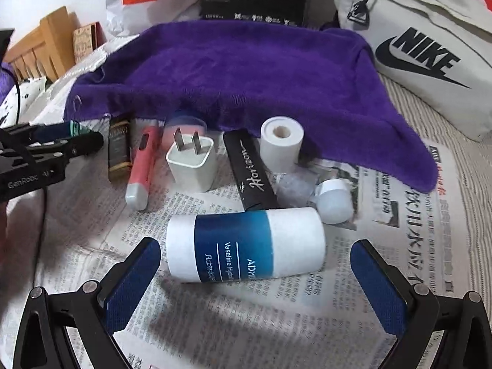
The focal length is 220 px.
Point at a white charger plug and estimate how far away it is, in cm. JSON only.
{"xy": [192, 159], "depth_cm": 13.4}
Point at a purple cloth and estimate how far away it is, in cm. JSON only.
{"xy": [238, 73], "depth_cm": 23.7}
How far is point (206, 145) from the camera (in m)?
0.143
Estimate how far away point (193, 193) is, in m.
0.151
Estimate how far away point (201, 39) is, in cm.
29.3
